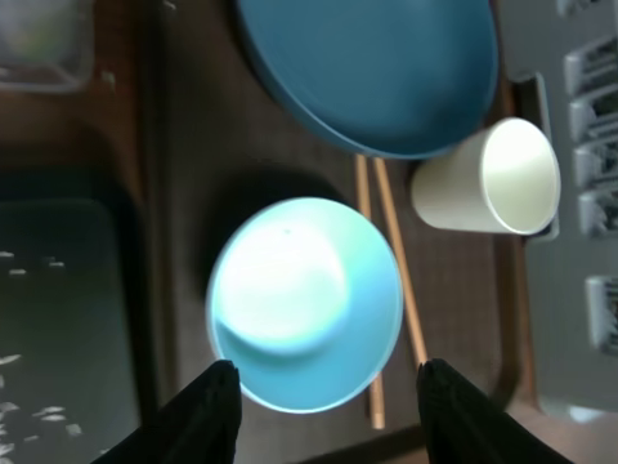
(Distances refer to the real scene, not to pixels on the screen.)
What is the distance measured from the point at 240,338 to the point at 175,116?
0.140m

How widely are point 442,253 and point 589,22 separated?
220mm

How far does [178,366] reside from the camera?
24.7 centimetres

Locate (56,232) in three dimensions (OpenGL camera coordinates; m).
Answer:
(-0.133, 0.000, -0.224)

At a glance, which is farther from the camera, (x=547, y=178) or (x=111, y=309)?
(x=547, y=178)

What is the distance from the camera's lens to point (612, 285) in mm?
326

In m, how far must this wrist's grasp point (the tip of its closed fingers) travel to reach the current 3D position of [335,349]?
0.186

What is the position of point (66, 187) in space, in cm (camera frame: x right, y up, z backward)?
(-12.9, 2.4, -22.7)

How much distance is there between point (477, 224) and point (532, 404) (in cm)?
22.0

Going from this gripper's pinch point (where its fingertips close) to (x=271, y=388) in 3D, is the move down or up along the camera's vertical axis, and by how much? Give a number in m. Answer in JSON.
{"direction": "down", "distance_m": 0.054}

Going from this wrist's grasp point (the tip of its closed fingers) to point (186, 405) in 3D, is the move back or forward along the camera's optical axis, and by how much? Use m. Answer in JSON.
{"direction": "back", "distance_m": 0.025}

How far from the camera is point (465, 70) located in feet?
1.038

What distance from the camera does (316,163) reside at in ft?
0.967

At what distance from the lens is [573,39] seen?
1.100ft

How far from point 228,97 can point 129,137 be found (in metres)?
0.066

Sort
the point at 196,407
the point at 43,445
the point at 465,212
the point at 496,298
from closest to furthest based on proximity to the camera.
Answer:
the point at 196,407 → the point at 43,445 → the point at 465,212 → the point at 496,298

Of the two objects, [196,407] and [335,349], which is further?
[335,349]

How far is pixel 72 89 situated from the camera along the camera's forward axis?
0.232 meters

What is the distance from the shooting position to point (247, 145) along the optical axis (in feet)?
0.900

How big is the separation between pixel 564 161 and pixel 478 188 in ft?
0.507

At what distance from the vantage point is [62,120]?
229 millimetres

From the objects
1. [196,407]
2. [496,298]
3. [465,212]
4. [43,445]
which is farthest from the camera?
[496,298]

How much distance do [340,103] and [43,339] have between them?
233 mm

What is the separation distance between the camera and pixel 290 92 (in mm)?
236

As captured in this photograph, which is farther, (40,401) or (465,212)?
(465,212)

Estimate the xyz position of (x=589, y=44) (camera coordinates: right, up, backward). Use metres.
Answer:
(0.226, 0.151, -0.325)

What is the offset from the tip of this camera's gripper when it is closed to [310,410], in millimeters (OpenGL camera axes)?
(-2, -64, -134)
